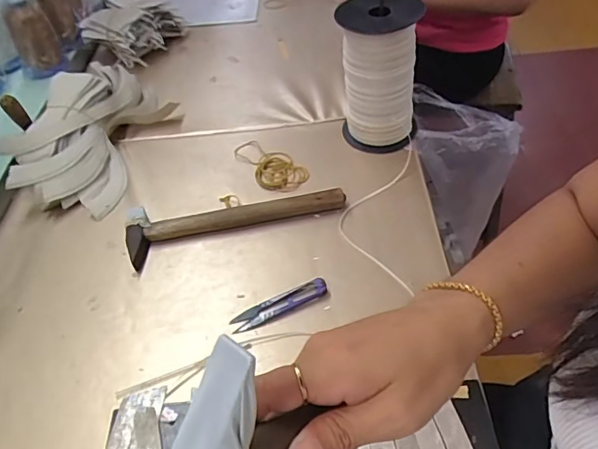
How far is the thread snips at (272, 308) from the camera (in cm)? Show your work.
Endpoints: (229, 324), (324, 280)
Physical size ≈ 10.4 cm
Apparent size = √((324 − 229)² + (324 − 280)²) = 105 px
Focal length ≈ 490 px
Distance = focal length × physical size / apparent size = 490 × 10.4 / 105 = 48.5 cm
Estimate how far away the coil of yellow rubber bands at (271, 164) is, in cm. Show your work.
Endpoints: (240, 145), (297, 188)
Physical size ≈ 9.3 cm
Apparent size = √((297 − 240)² + (188 − 145)²) = 71 px
Distance = focal length × physical size / apparent size = 490 × 9.3 / 71 = 64.2 cm
